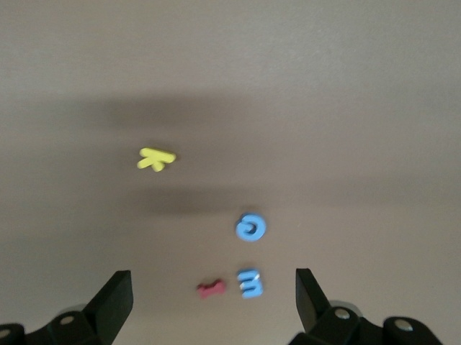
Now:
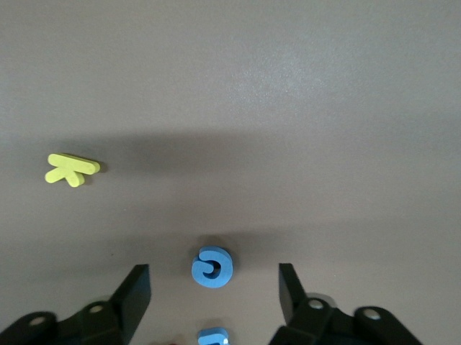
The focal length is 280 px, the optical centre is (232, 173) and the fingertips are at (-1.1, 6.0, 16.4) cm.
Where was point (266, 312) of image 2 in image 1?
[292, 255]
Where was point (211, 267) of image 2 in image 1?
[249, 227]
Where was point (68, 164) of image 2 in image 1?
[154, 156]
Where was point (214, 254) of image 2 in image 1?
[252, 218]
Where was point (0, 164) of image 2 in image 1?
[105, 155]
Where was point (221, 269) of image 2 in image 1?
[257, 228]
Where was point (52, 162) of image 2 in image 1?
[143, 154]
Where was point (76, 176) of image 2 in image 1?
[159, 164]
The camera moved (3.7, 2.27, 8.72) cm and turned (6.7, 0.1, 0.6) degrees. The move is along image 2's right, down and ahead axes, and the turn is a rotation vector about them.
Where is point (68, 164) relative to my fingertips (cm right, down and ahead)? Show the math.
Match in image 1: (154, 156)
Lens distortion: small
Corrected for the turn = (154, 156) rotated by (-6.7, -0.1, -0.6) degrees = (153, 190)
Shift in x = 153 − 68 = 85 px
Pixels from centre = 153 − 232 = -79 px
Depth = (focal length × move right − pixels from centre × move ahead) ÷ shift = (280 × 3.7 − (-79) × 8.72) ÷ 85 = (1036 − (-688.88)) ÷ 85 = 1724.88 ÷ 85 = 20.3 cm
Right of the camera = (x − centre x) × depth ÷ focal length = (68 − 232) × 20.3 ÷ 280 = -11.9 cm
Down from the camera = (y − centre y) × depth ÷ focal length = (164 − 173) × 20.3 ÷ 280 = -0.7 cm
From the fingertips = (right, down, depth) − fingertips = (-11.9, -0.7, 20.3) − (-1.1, 6.0, 16.4) = (-10.8, -6.7, 3.9) cm
Between the fingers? no
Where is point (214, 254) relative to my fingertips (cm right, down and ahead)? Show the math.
Match in image 1: (252, 218)
Lens distortion: small
Corrected for the turn = (252, 218) rotated by (-6.7, -0.1, -0.6) degrees = (253, 252)
Shift in x = 253 − 214 = 39 px
Pixels from centre = 253 − 232 = 21 px
Depth = (focal length × move right − pixels from centre × move ahead) ÷ shift = (280 × 3.7 − 21 × 8.72) ÷ 39 = (1036 − 183.12) ÷ 39 = 852.88 ÷ 39 = 21.9 cm
Right of the camera = (x − centre x) × depth ÷ focal length = (214 − 232) × 21.9 ÷ 280 = -1.4 cm
Down from the camera = (y − centre y) × depth ÷ focal length = (254 − 173) × 21.9 ÷ 280 = 6.3 cm
From the fingertips = (right, down, depth) − fingertips = (-1.4, 6.3, 21.9) − (-1.1, 6.0, 16.4) = (-0.3, 0.3, 5.5) cm
Between the fingers? no
